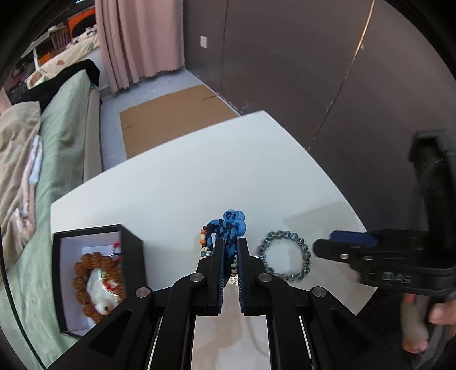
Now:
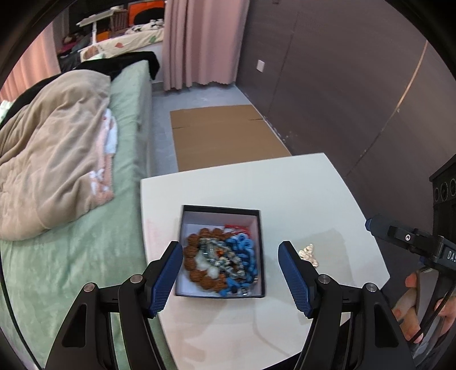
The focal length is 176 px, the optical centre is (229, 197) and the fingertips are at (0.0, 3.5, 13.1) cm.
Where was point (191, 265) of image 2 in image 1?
[83, 299]
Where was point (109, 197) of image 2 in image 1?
[31, 231]
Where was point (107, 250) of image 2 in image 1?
[37, 284]
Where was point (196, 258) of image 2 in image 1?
[87, 290]
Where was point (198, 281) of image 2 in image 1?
[91, 316]
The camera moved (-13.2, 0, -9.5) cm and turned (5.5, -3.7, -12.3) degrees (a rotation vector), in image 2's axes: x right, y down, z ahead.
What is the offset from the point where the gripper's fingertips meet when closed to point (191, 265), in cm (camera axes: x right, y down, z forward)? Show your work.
In image 1: (83, 299)
Lens distortion: too large to triangulate
Estimated depth ≈ 21.6 cm
Right of the camera ≈ -5.0 cm
Down from the camera ≈ 9.0 cm
Offset = (right, down, depth) - fingertips = (-5.0, 9.0, 21.6) - (0.0, 3.5, 13.1) = (-5.0, 5.5, 8.5) cm
Would the fingertips close on that exact spot? no
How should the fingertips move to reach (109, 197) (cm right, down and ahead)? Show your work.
In image 1: (31, 231)
Lens distortion: too large to triangulate
Estimated depth ≈ 26.5 cm
Right of the camera ≈ -21.8 cm
Down from the camera ≈ 0.0 cm
Offset = (right, down, depth) - fingertips = (-21.8, 0.0, 26.5) - (0.0, 3.5, 13.1) = (-21.8, -3.5, 13.4) cm
Would the fingertips close on that exact spot? no
